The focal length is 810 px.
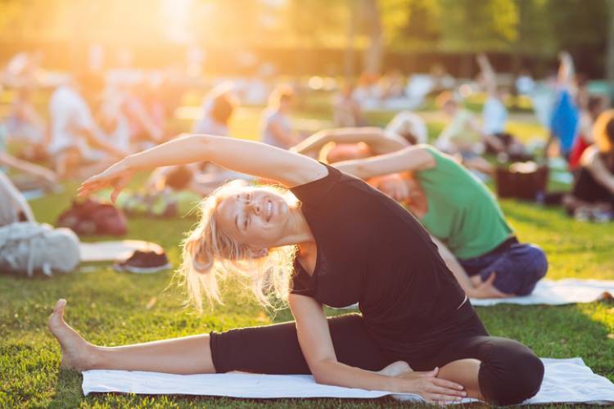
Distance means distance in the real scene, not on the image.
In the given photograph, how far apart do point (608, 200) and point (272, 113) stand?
4771 mm

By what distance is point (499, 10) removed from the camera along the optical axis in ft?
113

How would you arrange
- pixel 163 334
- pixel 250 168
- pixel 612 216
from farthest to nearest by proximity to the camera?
pixel 612 216 → pixel 163 334 → pixel 250 168

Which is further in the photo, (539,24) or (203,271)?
(539,24)

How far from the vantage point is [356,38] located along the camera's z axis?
156ft

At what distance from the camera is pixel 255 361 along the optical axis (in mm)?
3898

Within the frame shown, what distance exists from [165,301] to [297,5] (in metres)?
31.3

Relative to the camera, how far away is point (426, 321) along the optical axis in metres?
3.54

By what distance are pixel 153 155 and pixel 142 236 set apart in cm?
487

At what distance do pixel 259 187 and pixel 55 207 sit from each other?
6.37 meters

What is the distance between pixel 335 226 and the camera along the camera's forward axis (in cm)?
339

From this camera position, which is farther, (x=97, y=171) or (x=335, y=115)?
(x=335, y=115)

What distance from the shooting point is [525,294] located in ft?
18.1

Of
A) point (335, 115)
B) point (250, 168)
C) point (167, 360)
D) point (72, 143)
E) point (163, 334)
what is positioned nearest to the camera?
point (250, 168)

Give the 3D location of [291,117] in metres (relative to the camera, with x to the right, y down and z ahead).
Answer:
(-0.44, -2.52, 23.28)

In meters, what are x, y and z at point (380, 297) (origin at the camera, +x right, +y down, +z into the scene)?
(0.32, 0.40, 3.50)

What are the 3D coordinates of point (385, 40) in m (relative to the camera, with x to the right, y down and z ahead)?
(4.15, -8.71, 42.81)

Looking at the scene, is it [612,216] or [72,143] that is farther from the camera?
[72,143]

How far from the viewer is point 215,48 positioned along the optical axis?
1563 inches

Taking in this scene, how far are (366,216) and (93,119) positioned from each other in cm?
1065

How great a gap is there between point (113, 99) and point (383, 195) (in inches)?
429

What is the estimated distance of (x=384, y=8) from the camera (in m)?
37.4

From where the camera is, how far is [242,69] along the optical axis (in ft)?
119
